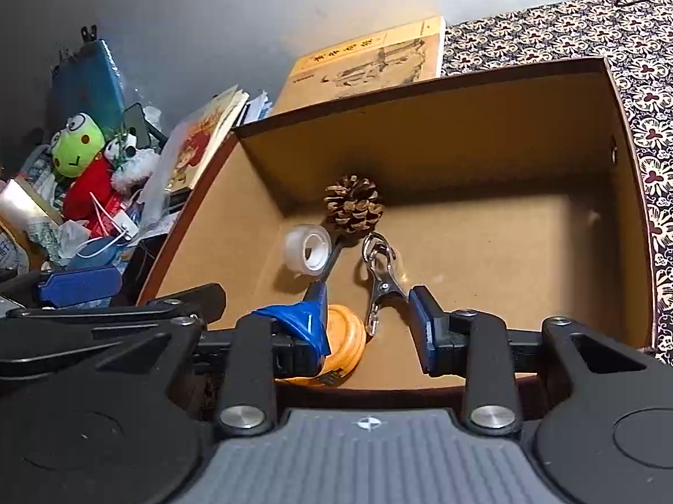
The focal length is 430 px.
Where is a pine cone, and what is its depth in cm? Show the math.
Position in the image: (355, 209)
Opposite edges: (349, 175), (359, 233)
Span in the image = √((359 - 349)² + (233 - 175)²) = 59 px
Real span ≈ 4.9 cm
Depth = focal length × real span / span in the image = 430 × 4.9 / 59 = 35.7 cm
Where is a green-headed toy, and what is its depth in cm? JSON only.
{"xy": [78, 142], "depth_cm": 66.9}
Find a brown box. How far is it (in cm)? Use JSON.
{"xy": [507, 178], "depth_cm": 34.5}
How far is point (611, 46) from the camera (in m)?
0.409
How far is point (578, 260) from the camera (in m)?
0.273
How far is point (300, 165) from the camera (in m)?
0.392
